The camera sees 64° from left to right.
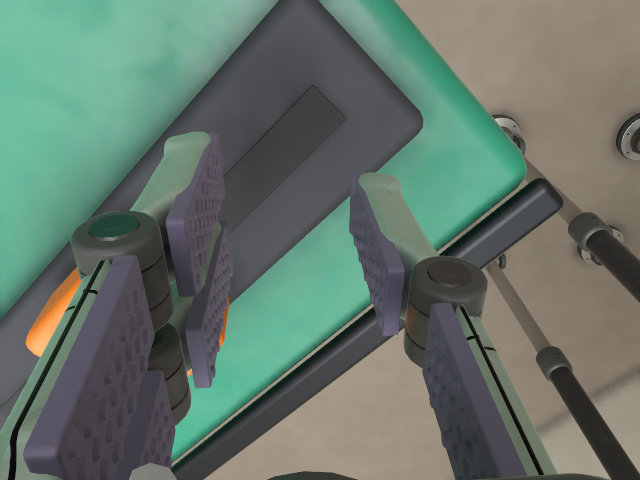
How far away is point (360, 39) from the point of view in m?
0.194

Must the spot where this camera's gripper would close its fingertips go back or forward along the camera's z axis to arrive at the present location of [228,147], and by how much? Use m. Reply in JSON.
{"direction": "forward", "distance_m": 0.059}

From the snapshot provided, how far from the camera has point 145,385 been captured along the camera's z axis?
95 millimetres

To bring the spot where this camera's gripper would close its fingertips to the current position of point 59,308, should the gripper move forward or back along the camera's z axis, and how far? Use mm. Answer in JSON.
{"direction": "forward", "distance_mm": 45}

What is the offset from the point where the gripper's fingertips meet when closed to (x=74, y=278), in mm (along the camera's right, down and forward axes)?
(-79, 14, 50)

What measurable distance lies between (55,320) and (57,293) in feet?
0.058

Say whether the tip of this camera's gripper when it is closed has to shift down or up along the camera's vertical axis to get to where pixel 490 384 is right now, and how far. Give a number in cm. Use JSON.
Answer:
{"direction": "down", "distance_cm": 2.3}

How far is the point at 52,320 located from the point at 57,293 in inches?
0.67

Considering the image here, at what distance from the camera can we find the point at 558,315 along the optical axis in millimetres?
1263

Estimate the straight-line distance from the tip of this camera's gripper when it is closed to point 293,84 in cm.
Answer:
7.3

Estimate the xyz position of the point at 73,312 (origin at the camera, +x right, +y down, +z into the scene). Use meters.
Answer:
(-0.035, 0.010, 0.072)

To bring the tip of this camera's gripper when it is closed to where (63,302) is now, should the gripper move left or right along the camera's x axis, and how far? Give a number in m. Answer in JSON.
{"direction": "left", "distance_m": 0.080}

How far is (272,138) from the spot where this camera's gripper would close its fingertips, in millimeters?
68

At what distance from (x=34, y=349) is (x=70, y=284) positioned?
0.092 ft

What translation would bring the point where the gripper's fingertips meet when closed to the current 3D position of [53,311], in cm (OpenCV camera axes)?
(-8.5, 2.6, 4.7)

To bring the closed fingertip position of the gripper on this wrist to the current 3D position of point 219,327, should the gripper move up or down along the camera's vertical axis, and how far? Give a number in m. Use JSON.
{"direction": "down", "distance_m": 0.022}

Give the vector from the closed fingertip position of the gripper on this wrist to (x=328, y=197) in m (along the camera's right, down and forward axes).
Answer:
(0.011, -0.016, 0.073)

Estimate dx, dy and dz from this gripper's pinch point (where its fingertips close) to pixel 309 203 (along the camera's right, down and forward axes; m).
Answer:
(0.004, -0.014, 0.074)

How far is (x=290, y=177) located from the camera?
7.86 inches

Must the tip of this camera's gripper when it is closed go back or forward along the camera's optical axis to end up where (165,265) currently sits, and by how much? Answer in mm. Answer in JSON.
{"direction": "back", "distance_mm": 37}
